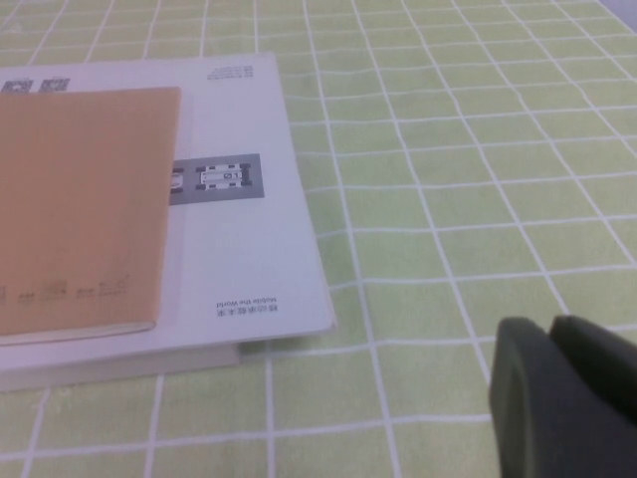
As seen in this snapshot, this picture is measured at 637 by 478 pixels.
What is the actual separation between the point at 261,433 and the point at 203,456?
0.024 metres

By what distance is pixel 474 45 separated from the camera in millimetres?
511

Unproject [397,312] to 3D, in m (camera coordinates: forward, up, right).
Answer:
(0.290, -0.032, 0.042)

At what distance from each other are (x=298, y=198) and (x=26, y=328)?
0.488 ft

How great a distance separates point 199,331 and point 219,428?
41 millimetres

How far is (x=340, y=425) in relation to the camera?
0.246m

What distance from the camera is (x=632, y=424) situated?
70mm

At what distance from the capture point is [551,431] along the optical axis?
0.222 ft

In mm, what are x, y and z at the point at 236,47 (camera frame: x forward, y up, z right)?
(519, 171, -64)

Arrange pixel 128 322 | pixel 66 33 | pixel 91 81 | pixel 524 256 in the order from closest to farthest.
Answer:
pixel 128 322
pixel 524 256
pixel 91 81
pixel 66 33

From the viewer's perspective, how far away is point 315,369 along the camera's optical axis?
0.266 metres

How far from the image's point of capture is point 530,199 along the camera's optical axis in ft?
1.160

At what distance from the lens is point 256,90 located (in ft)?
1.384

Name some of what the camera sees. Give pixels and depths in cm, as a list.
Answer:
- white book (244, 249): 29.8 cm

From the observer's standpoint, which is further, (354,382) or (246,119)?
(246,119)

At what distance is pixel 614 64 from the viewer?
1.579ft

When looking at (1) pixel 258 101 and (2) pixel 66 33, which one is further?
(2) pixel 66 33

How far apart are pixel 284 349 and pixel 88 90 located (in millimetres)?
258
